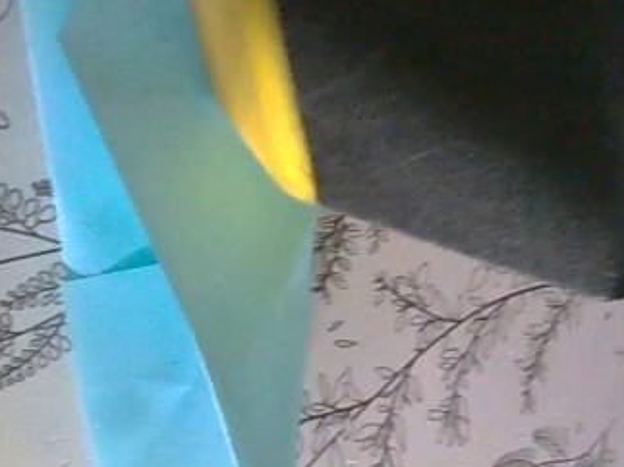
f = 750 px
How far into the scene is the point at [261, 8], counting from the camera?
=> 80 millimeters
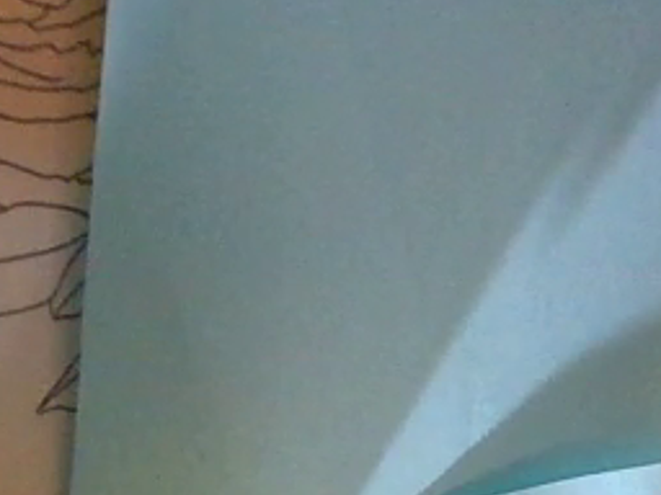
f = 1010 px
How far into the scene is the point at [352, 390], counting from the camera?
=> 100 millimeters
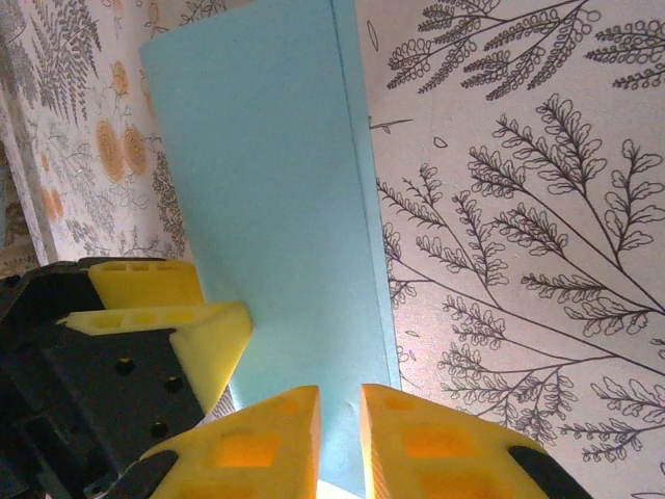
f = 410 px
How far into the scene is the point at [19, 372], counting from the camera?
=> 120 millimeters
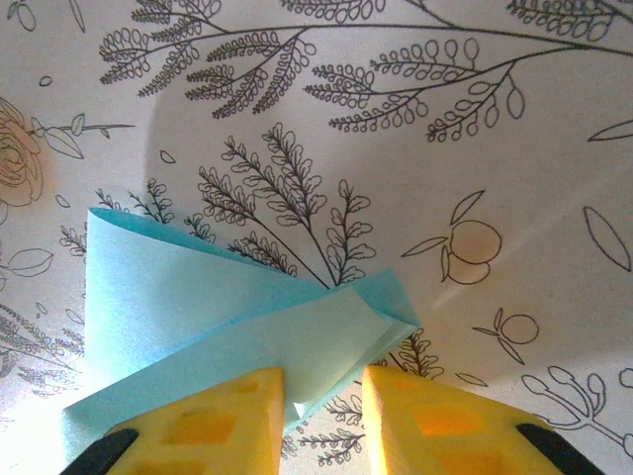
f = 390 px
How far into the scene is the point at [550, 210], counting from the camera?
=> 68 millimeters
